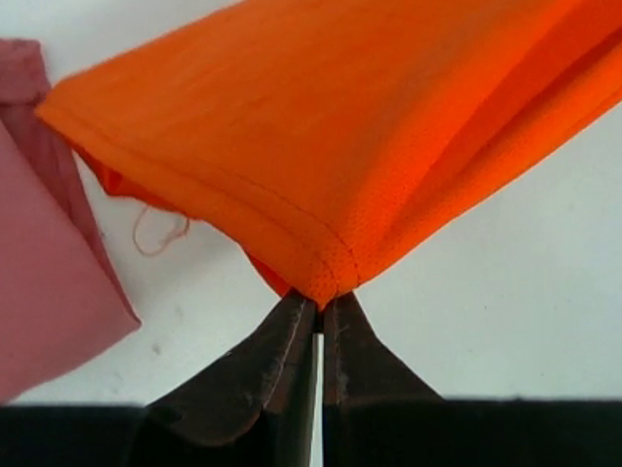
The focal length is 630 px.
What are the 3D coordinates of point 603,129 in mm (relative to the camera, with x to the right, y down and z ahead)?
(280, -99, 579)

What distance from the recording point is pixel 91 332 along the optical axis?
371mm

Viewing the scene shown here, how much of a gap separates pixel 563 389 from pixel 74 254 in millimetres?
439

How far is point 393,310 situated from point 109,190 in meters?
0.233

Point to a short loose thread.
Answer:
(158, 228)

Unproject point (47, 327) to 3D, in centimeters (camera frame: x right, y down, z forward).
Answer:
(-14.8, 5.3, 35.9)

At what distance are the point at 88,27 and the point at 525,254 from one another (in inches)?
15.52

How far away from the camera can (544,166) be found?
1.817ft

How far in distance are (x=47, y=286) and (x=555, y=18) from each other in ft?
0.972

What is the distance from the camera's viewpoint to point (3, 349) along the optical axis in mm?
350

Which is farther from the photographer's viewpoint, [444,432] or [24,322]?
[24,322]

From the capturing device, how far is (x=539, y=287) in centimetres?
55.2

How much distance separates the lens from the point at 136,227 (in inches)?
17.01

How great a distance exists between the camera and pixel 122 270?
0.430 meters

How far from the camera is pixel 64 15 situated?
41.6cm

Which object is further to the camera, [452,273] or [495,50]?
[452,273]

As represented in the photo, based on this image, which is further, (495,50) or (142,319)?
(142,319)

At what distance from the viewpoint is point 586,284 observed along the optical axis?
57.2 centimetres
